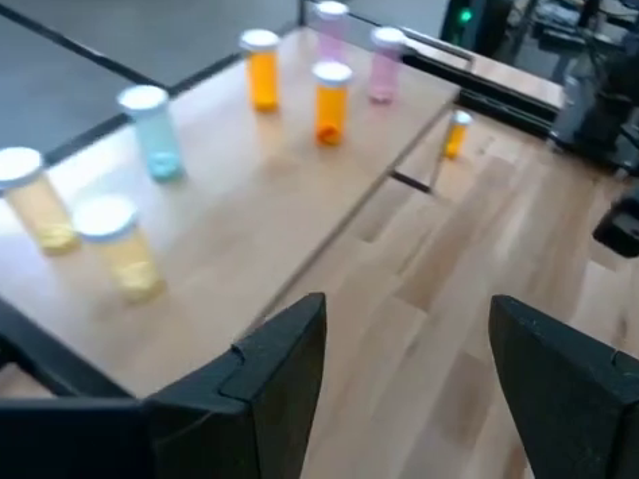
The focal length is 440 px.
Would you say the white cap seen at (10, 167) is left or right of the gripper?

Left.

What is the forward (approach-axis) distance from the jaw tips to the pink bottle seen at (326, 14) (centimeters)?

34.3 centimeters or so.

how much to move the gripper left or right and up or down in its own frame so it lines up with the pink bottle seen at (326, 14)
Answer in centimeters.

Move 5.6 centimeters to the left and 11.3 centimeters up.

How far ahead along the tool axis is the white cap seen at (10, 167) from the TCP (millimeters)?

123 millimeters or so.

